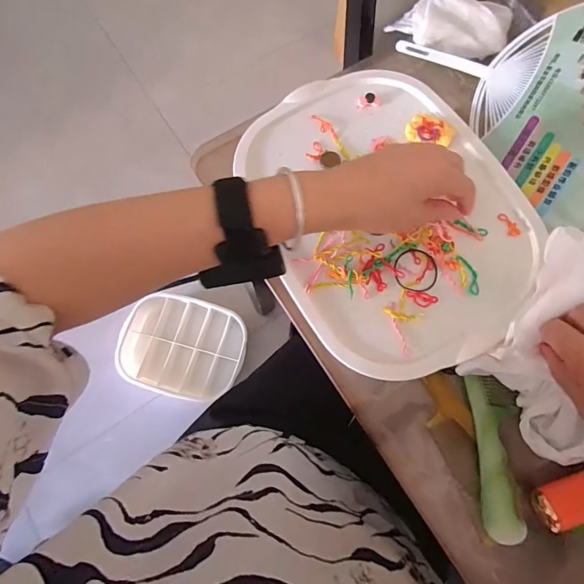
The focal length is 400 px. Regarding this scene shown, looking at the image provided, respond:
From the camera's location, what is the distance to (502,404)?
356 millimetres

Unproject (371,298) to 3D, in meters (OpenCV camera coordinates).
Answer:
(0.074, 0.005, 0.368)

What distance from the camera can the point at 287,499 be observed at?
344mm

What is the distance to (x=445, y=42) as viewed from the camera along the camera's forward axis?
1.432 ft

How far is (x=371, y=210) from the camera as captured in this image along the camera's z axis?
0.290 meters

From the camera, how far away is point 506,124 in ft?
1.297

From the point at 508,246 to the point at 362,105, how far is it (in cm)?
21.2

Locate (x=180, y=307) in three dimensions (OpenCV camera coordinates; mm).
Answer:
(-306, 39, 1132)

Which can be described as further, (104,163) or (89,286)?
(104,163)

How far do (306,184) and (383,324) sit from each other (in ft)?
0.516

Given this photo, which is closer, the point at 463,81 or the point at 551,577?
the point at 551,577

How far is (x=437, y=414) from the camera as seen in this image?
14.08 inches

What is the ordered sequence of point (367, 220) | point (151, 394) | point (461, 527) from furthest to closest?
1. point (151, 394)
2. point (461, 527)
3. point (367, 220)

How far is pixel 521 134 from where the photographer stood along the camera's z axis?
1.271ft

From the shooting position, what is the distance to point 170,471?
0.340m

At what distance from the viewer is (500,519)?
33.4cm

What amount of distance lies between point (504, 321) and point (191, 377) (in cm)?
89.8

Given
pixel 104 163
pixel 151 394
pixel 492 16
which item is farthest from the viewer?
pixel 104 163

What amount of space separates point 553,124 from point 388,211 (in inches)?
8.93

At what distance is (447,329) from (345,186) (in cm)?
16.9

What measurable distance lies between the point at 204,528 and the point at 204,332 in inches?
33.91

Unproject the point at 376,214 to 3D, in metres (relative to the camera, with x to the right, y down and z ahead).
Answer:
(0.063, -0.059, 0.293)

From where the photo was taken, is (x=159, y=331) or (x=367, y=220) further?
(x=159, y=331)
